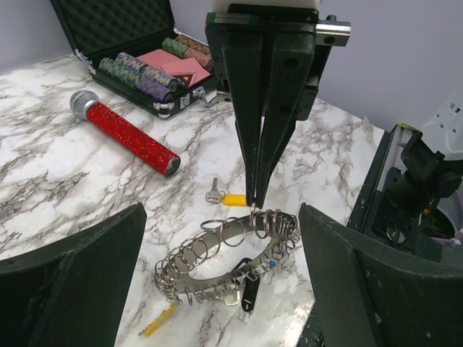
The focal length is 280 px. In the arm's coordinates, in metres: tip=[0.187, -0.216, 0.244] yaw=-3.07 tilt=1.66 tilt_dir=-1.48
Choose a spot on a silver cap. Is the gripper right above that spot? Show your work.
Silver cap: at (82, 99)
Where the gripper would land: (190, 340)
Gap right in the image ≈ -0.226 m
Gap up in the image ≈ 0.342 m
Image right, in the arm's axes = (cos(yaw), sin(yaw)) = (cos(-3.07), sin(-3.07)) = (-0.997, -0.072)
Image up, in the arm's axes = (-sin(yaw), cos(yaw)) = (0.072, -0.997)
Move = gap right * image right + gap up * image up = -0.226 * (-0.997, -0.072) + 0.342 * (0.072, -0.997) = (0.250, -0.325) m
Target = tip + move = (0.187, -0.216) + (0.250, -0.325) = (0.437, -0.541) m
Distance to move = sqrt(0.250^2 + (-0.325)^2) = 0.410 m
Lined up (within 0.02 m)? 0.410 >= 0.02, so no
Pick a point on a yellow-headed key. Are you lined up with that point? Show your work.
Yellow-headed key: at (230, 199)
Where the gripper would land: (190, 340)
Gap right in the image ≈ 0.041 m
Gap up in the image ≈ 0.204 m
Image right, in the arm's axes = (cos(yaw), sin(yaw)) = (cos(-3.07), sin(-3.07)) = (-0.997, -0.072)
Image up, in the arm's axes = (-sin(yaw), cos(yaw)) = (0.072, -0.997)
Move = gap right * image right + gap up * image up = 0.041 * (-0.997, -0.072) + 0.204 * (0.072, -0.997) = (-0.026, -0.206) m
Target = tip + move = (0.187, -0.216) + (-0.026, -0.206) = (0.161, -0.422) m
Distance to move = sqrt((-0.026)^2 + (-0.206)^2) = 0.208 m
Lined up (within 0.02 m)? 0.208 >= 0.02, so no
